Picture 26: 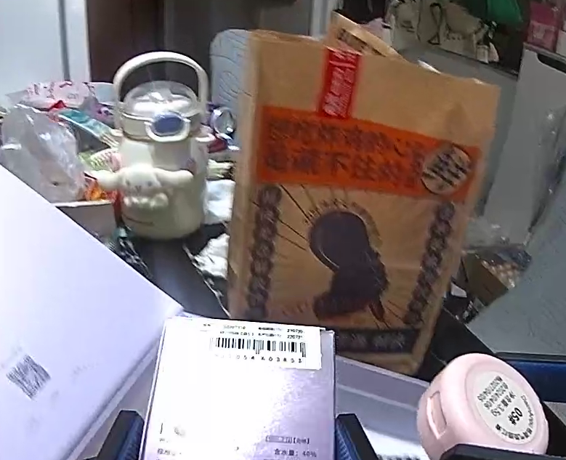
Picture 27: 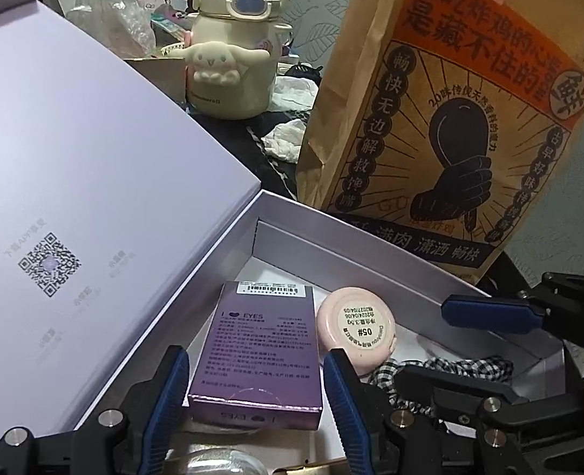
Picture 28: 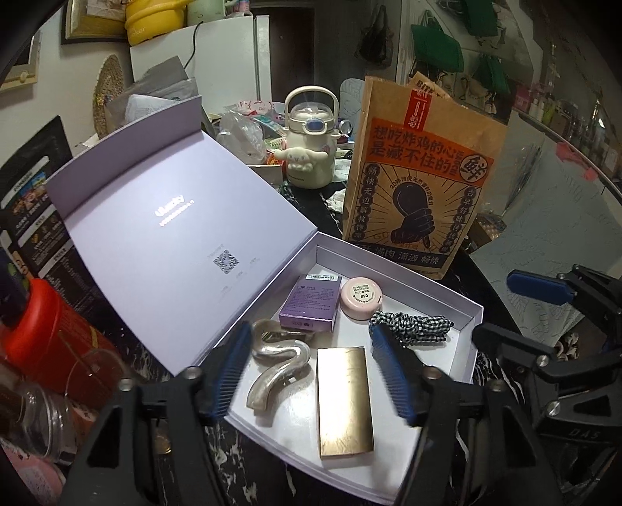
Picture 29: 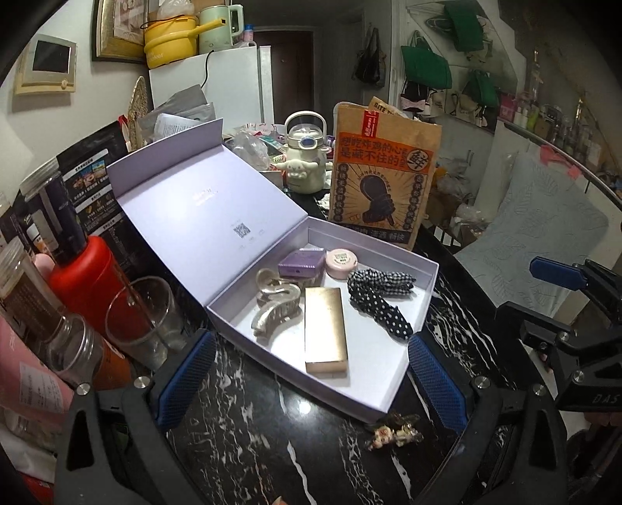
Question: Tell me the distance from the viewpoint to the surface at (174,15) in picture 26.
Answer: About 3.298 meters.

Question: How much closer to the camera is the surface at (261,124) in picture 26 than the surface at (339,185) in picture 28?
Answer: 0.231 meters.

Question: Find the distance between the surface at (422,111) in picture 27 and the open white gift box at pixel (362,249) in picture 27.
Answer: About 0.082 meters.

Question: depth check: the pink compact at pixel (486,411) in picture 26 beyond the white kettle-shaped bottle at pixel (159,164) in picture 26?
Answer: No.

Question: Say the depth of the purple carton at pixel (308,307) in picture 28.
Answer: About 0.225 meters.

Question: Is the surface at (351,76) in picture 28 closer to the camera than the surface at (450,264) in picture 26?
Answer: No.

